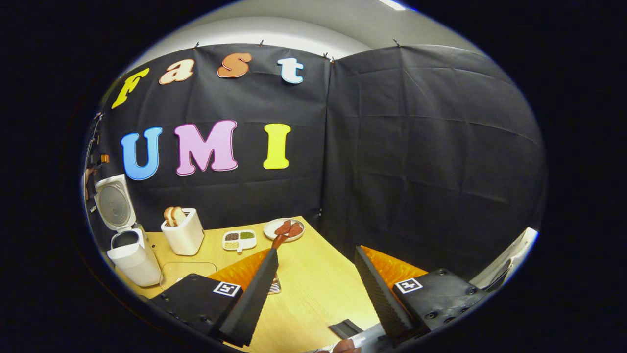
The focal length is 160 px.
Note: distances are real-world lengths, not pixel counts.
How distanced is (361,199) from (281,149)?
1.891 ft

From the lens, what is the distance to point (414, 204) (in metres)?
0.65

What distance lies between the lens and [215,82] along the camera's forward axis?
23.33 inches

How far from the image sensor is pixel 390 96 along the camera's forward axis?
2.220 feet

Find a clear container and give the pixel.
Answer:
(189, 269)

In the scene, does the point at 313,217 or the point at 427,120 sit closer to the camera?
the point at 427,120

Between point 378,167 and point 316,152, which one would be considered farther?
point 316,152

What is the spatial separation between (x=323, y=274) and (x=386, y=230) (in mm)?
509

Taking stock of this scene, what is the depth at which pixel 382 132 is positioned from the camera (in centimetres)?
75.1

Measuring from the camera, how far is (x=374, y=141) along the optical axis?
2.605 ft

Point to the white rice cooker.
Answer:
[128,251]

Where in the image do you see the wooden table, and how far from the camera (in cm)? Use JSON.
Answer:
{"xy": [313, 289], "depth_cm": 35.2}

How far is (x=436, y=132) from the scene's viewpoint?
53.1 centimetres

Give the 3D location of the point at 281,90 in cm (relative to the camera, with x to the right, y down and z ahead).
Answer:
(-20.9, -65.0, 83.4)

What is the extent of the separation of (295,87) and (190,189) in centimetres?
97.1

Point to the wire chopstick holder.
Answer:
(276, 286)

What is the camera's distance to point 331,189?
1.04 metres

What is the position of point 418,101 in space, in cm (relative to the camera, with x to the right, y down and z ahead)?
(52.5, -45.1, 56.2)

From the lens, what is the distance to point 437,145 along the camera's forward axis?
1.773 feet

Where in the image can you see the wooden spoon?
[279, 240]

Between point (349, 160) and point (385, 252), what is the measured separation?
668mm
